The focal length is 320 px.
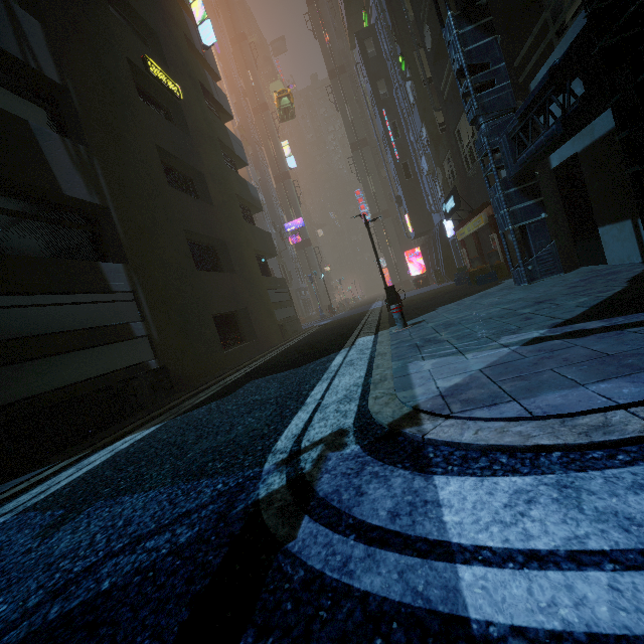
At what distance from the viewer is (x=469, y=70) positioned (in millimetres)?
8008

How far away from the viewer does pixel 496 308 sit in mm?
5961

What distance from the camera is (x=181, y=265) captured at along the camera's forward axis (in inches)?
407

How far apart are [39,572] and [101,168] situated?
9133mm

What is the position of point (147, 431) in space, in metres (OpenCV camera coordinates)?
(-2.80, 1.75, 5.16)

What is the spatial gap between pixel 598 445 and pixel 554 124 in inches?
239

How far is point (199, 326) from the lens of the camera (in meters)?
10.3

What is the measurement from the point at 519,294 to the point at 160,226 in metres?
9.90

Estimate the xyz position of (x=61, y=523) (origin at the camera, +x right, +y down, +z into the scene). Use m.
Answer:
(-2.14, 1.66, 2.65)

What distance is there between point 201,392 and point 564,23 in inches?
475

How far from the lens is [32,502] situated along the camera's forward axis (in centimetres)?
342

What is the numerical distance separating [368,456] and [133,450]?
3.57m

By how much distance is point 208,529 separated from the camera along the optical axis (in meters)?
1.90

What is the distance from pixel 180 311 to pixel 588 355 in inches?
373

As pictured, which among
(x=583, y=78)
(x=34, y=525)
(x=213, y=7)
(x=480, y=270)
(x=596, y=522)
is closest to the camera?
(x=596, y=522)

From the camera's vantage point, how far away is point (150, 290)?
28.3 feet

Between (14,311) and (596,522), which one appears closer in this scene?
(596,522)

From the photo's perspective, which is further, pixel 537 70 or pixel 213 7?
pixel 213 7

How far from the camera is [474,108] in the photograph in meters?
7.63

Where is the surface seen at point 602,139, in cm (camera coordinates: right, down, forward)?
(527, -344, 606)

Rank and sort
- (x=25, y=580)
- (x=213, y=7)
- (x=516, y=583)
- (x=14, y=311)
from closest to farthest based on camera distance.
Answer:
(x=516, y=583), (x=25, y=580), (x=14, y=311), (x=213, y=7)

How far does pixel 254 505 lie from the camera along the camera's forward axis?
2008 mm

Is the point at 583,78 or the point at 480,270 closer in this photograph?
the point at 583,78
